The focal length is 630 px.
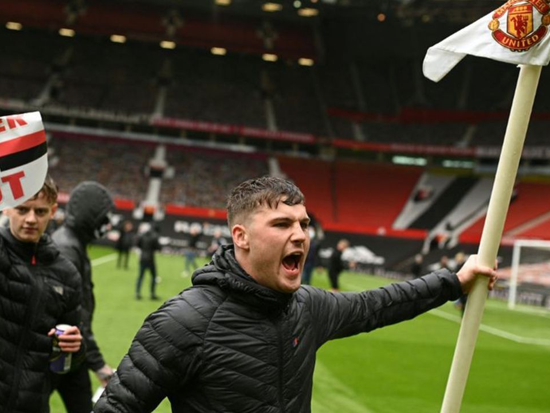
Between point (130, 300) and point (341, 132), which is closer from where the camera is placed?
point (130, 300)

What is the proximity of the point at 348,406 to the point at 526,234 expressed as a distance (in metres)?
31.3

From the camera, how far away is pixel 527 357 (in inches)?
499

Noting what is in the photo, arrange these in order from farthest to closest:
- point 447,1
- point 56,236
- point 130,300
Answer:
point 447,1, point 130,300, point 56,236

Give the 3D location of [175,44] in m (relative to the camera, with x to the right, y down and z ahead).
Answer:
(-7.52, -12.17, 47.44)

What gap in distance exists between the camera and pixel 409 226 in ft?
129

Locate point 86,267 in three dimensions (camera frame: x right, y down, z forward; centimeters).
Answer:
(-154, 49, 514)

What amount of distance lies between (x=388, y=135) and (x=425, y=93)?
520 centimetres

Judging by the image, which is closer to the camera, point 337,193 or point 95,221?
point 95,221

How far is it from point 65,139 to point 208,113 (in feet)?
33.8

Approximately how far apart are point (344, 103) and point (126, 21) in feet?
57.9

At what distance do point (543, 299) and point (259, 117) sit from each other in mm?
27386

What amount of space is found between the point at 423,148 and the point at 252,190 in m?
43.8

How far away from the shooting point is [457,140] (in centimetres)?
4578

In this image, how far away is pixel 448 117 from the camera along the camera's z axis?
1875 inches

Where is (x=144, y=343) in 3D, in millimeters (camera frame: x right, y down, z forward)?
(-517, 539, 2487)

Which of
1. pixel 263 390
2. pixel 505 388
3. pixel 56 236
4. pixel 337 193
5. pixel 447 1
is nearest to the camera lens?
pixel 263 390

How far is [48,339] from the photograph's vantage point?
12.6 ft

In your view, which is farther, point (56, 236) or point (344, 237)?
point (344, 237)

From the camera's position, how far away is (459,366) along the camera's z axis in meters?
3.03

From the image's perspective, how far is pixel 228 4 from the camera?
1753 inches

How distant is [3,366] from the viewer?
364cm

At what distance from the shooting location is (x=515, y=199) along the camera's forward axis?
41332 millimetres
